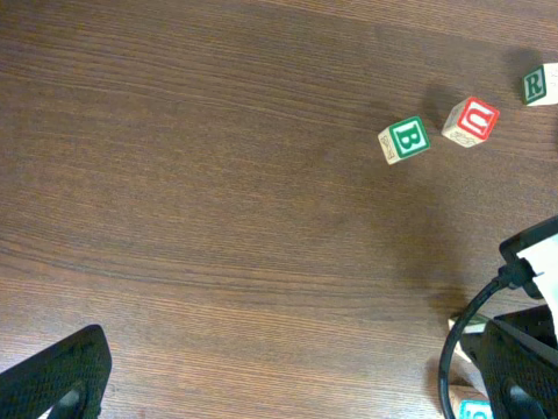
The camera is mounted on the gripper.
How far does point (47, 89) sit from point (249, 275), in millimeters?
Just about 245 mm.

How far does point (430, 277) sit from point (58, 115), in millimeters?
Just about 365 mm.

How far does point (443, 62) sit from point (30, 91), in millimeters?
Just about 378 mm.

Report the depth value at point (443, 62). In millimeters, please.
The depth is 349 mm.

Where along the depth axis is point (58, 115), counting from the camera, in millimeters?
That's 342 mm.

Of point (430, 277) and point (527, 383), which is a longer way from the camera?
Point (430, 277) is deeper.

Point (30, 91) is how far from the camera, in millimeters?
I'd say 343 mm.

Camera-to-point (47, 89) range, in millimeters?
343 mm or so.

